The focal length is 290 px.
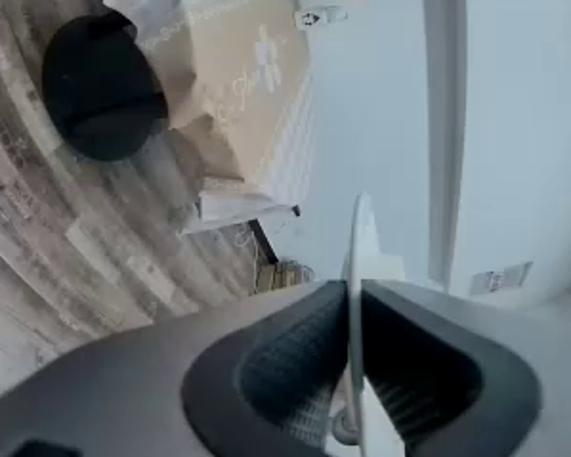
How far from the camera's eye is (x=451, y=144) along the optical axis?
1.269m

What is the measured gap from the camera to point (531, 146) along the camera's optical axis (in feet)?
3.464

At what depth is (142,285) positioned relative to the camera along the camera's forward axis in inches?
48.76

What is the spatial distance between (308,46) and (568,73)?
1.209 metres

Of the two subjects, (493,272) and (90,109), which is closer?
(90,109)

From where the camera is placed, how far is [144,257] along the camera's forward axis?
4.109 ft

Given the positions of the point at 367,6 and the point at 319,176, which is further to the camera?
the point at 319,176

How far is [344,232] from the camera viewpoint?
187.2cm

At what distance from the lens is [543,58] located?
743 millimetres

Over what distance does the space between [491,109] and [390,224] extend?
958 mm

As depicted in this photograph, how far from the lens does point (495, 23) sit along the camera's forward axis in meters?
0.706

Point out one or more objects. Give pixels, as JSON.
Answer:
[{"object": "plate", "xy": [361, 238]}]

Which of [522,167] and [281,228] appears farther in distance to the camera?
[281,228]

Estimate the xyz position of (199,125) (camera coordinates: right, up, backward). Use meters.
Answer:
(-0.145, 0.161, -0.451)

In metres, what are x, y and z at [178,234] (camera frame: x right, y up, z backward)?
(-0.525, -0.042, -1.458)

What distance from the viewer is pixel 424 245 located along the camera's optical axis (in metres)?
1.882

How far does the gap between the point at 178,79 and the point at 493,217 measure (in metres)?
1.717

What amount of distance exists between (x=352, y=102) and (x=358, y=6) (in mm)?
440
